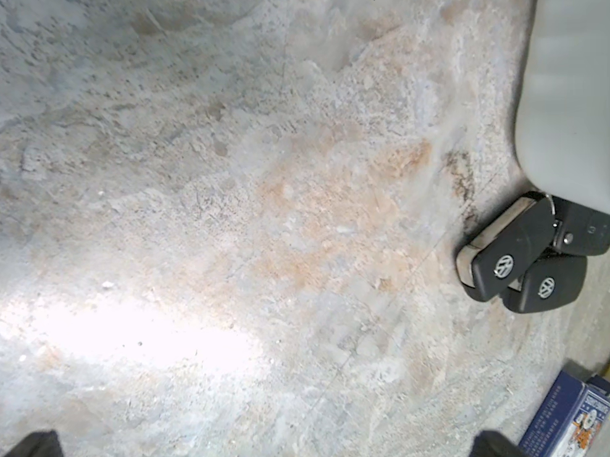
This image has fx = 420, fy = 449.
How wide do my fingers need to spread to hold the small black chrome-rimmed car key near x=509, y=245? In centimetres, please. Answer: 3.2
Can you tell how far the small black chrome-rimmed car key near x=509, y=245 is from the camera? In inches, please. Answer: 8.6
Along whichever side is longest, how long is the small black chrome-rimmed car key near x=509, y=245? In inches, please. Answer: 2.6
